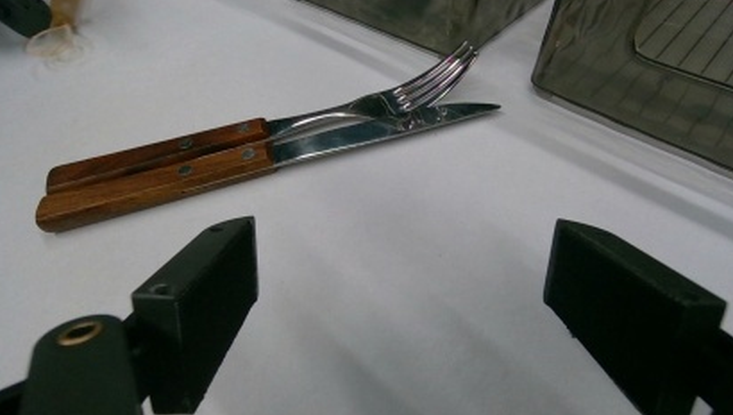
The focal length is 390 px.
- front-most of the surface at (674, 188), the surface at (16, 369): the surface at (16, 369)
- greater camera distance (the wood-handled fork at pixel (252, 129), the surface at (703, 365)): the wood-handled fork at pixel (252, 129)
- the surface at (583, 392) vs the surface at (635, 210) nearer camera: the surface at (583, 392)
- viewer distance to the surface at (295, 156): 0.17 m
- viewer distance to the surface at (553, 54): 0.17 m
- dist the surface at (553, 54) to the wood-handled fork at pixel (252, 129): 0.14 m
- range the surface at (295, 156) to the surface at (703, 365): 0.14 m
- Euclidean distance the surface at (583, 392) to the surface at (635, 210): 0.07 m
